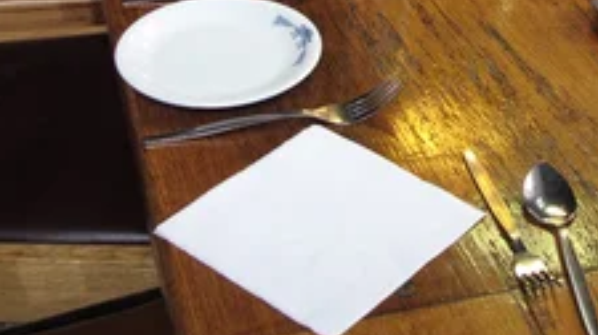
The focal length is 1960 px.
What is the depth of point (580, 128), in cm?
140.1
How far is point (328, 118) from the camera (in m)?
1.391
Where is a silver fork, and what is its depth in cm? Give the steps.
Pixel: (299, 115)
Edge pixels: (144, 142), (399, 91)
Size in the image = √((399 - 144)² + (142 - 91)²) = 260 px
Real size ≈ 18.6 cm
Depth = focal length × real size / size in the image = 1960 × 18.6 / 260 = 140.2 cm
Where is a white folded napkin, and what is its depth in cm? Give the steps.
Pixel: (320, 229)
Edge pixels: (158, 232), (479, 219)
Size in the image = √((479 - 158)² + (232 - 219)²) = 321 px
Real size ≈ 21.1 cm
Depth = focal length × real size / size in the image = 1960 × 21.1 / 321 = 128.8 cm
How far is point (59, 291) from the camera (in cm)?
169.1
